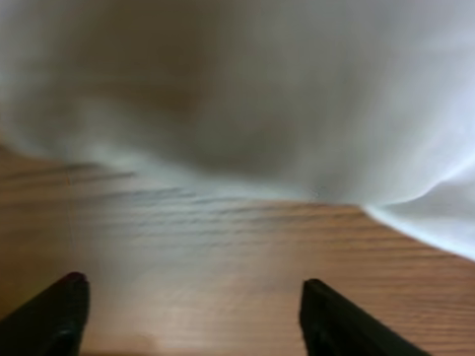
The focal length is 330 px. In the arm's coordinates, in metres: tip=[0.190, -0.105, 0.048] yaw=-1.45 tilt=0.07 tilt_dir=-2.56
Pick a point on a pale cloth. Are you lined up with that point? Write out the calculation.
Pale cloth: at (325, 96)
Spot straight below the gripper: (191, 183)
Offset right in the image ≈ 0.052 m
Offset up in the image ≈ 0.040 m
Image right, in the arm's axes = (cos(yaw), sin(yaw)) = (cos(-1.45), sin(-1.45)) = (0.121, -0.993)
Image up, in the arm's axes = (-sin(yaw), cos(yaw)) = (0.993, 0.121)
Move = offset right × image right + offset up × image up = 0.052 × (0.121, -0.993) + 0.040 × (0.993, 0.121) = (0.046, -0.047) m
Goal = tip + move = (0.190, -0.105) + (0.046, -0.047) = (0.236, -0.152) m
Length of the move = √(0.046² + (-0.047)²) = 0.066 m
Lined up (within 0.02 m)? 0.066 ≥ 0.02, so no
